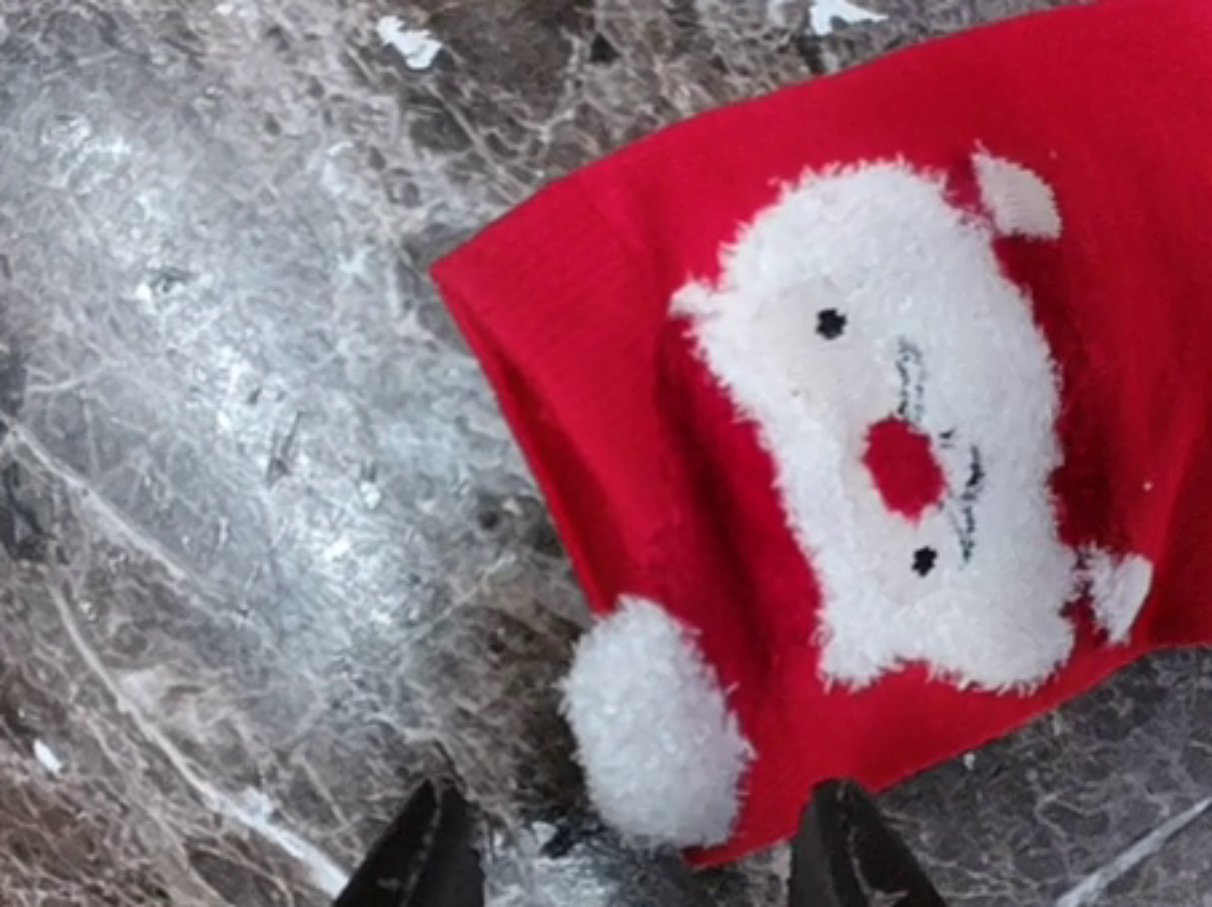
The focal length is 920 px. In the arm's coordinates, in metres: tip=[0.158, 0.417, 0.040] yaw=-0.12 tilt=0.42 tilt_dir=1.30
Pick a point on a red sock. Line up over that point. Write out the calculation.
Red sock: pixel (999, 359)
Going straight down, the gripper lands at: (641, 803)
Gap right in the image ≈ 0.039 m
Gap up in the image ≈ 0.041 m
Image right, in the arm's axes = (cos(yaw), sin(yaw)) = (cos(-0.12), sin(-0.12)) = (0.993, -0.120)
Image up, in the arm's axes = (-sin(yaw), cos(yaw)) = (0.120, 0.993)
Move = gap right * image right + gap up * image up = 0.039 * (0.993, -0.120) + 0.041 * (0.120, 0.993) = (0.044, 0.036) m
Target = tip + move = (0.158, 0.417) + (0.044, 0.036) = (0.202, 0.453) m
Length of the move = sqrt(0.044^2 + 0.036^2) = 0.057 m
Lined up already (within 0.02 m)? 0.057 >= 0.02, so no
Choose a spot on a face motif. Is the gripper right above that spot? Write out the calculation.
Face motif: pixel (862, 325)
Going straight down, the gripper lands at: (641, 803)
Gap right in the image ≈ 0.024 m
Gap up in the image ≈ 0.044 m
Image right, in the arm's axes = (cos(yaw), sin(yaw)) = (cos(-0.12), sin(-0.12)) = (0.993, -0.120)
Image up, in the arm's axes = (-sin(yaw), cos(yaw)) = (0.120, 0.993)
Move = gap right * image right + gap up * image up = 0.024 * (0.993, -0.120) + 0.044 * (0.120, 0.993) = (0.029, 0.041) m
Target = tip + move = (0.158, 0.417) + (0.029, 0.041) = (0.187, 0.458) m
Length of the move = sqrt(0.029^2 + 0.041^2) = 0.050 m
Lined up (within 0.02 m)? 0.050 >= 0.02, so no
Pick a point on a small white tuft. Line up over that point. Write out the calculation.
Small white tuft: pixel (667, 753)
Going straight down, the gripper lands at: (641, 803)
Gap right in the image ≈ 0.002 m
Gap up in the image ≈ 0.004 m
Image right, in the arm's axes = (cos(yaw), sin(yaw)) = (cos(-0.12), sin(-0.12)) = (0.993, -0.120)
Image up, in the arm's axes = (-sin(yaw), cos(yaw)) = (0.120, 0.993)
Move = gap right * image right + gap up * image up = 0.002 * (0.993, -0.120) + 0.004 * (0.120, 0.993) = (0.002, 0.004) m
Target = tip + move = (0.158, 0.417) + (0.002, 0.004) = (0.160, 0.421) m
Length of the move = sqrt(0.002^2 + 0.004^2) = 0.004 m
Lined up already (within 0.02 m)? 0.004 < 0.02, so yes
